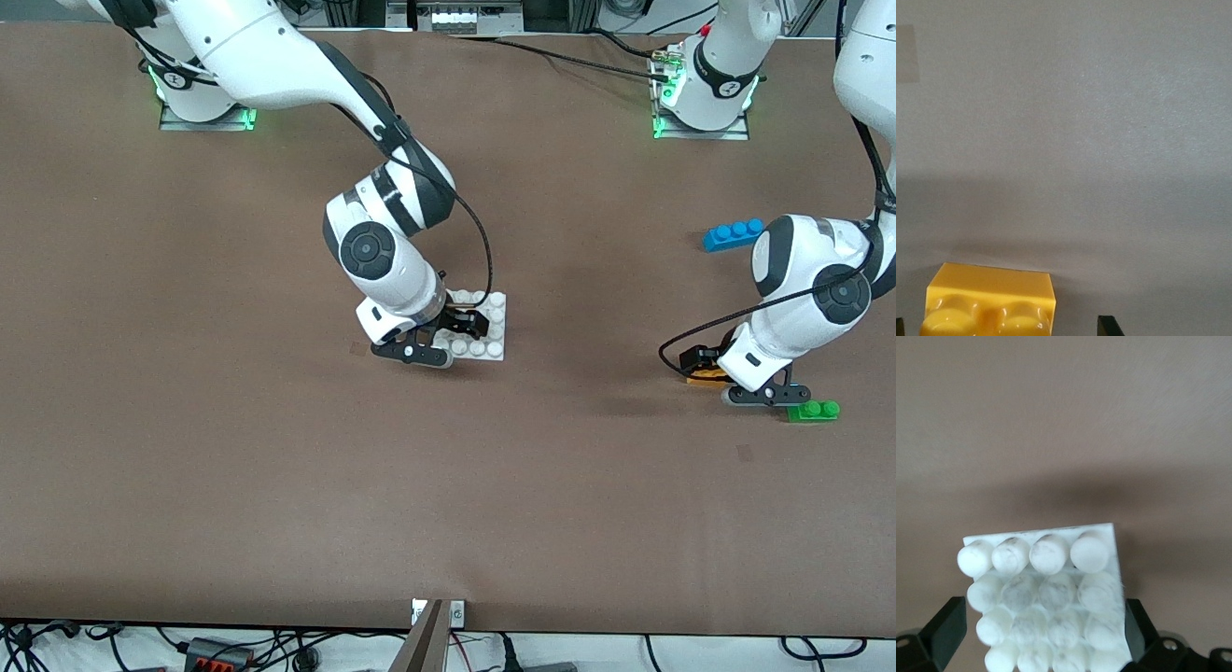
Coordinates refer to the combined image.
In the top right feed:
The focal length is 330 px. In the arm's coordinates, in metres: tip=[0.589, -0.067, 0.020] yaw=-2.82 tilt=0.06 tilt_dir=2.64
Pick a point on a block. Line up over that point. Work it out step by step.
Block: pixel (991, 318)
Going straight down, the gripper lands at: (1002, 323)
Offset right in the image: about -0.005 m
Offset up in the image: about 0.007 m
Image right, in the arm's axes = (cos(yaw), sin(yaw)) = (cos(-2.82), sin(-2.82)) = (-0.949, -0.316)
Image up, in the arm's axes = (-sin(yaw), cos(yaw)) = (0.316, -0.949)
Move = offset right * image right + offset up * image up = -0.005 * (-0.949, -0.316) + 0.007 * (0.316, -0.949) = (0.007, -0.005) m
Target = tip + move = (0.589, -0.067) + (0.007, -0.005) = (0.596, -0.072) m
Distance to move = sqrt(0.007^2 + (-0.005)^2) = 0.009 m
Lined up to begin with (within 0.02 m)? 0.009 < 0.02, so yes
